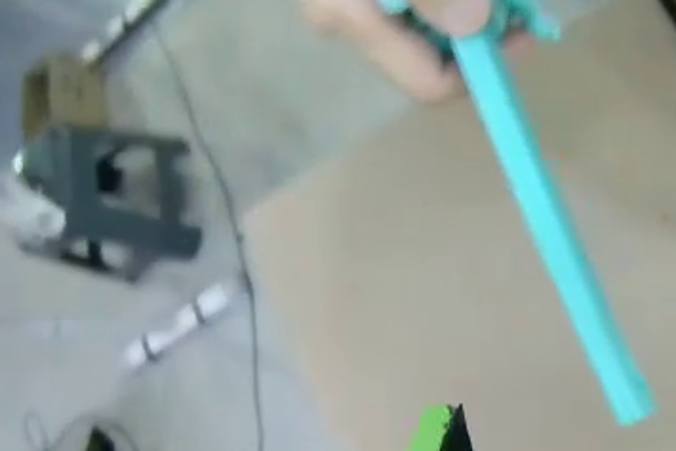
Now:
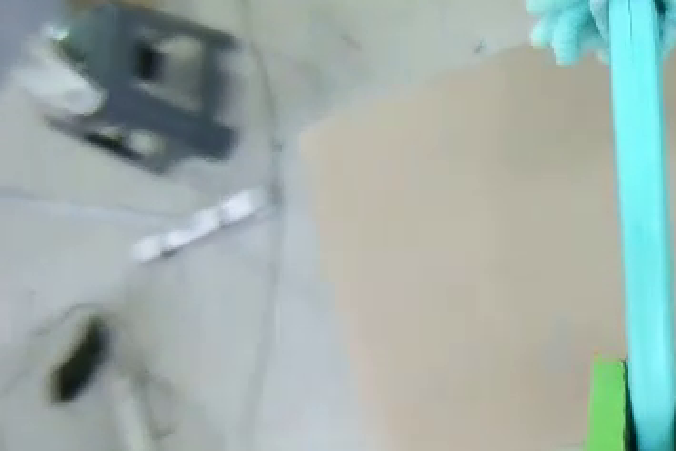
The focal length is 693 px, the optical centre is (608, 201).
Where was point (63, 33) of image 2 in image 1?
[21, 161]
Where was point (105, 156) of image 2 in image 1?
[80, 273]
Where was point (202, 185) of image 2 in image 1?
[176, 285]
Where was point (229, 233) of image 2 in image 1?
[209, 326]
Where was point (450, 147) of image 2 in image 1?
[369, 206]
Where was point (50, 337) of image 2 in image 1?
out of view
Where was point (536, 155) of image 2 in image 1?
[441, 200]
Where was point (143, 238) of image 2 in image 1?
[129, 345]
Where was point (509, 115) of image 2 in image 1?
[414, 170]
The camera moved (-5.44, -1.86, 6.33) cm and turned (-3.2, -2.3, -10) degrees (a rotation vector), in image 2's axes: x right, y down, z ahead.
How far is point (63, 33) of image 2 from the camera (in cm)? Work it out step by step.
In image 1: (21, 161)
Lens distortion: too large to triangulate
Depth: about 120.2 cm
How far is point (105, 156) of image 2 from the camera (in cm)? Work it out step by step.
In image 1: (80, 273)
Lens distortion: too large to triangulate
Depth: about 162.9 cm
